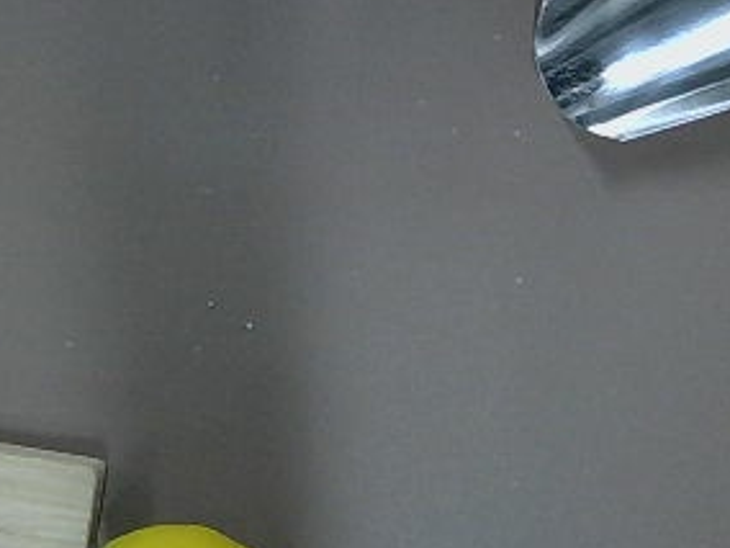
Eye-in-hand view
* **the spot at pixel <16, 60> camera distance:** 52.2 centimetres
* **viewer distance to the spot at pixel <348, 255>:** 51.8 centimetres
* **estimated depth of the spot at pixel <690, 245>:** 51.3 centimetres
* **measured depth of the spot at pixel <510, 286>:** 51.6 centimetres
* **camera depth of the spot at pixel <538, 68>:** 51.3 centimetres
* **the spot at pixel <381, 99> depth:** 51.6 centimetres
